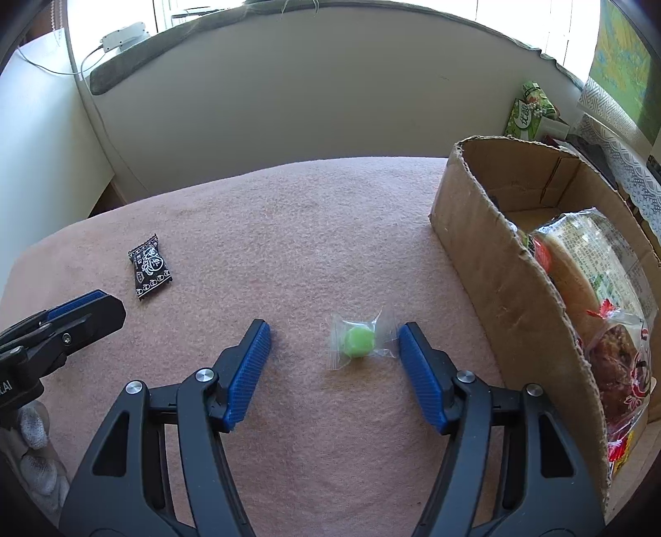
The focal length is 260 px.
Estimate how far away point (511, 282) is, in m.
0.080
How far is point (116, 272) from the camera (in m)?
0.143
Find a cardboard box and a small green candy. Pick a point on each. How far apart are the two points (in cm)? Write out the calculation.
Cardboard box: at (533, 181), depth ≈ 14.8 cm
Small green candy: at (359, 340), depth ≈ 11.0 cm
Difference across the image ≈ 17.7 cm
Depth difference = 14.8 - 11.0 = 3.8 cm
Distance = √(difference across the image² + depth difference²) = √(17.7² + 3.8²) = 18.1 cm
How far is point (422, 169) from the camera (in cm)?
19.5
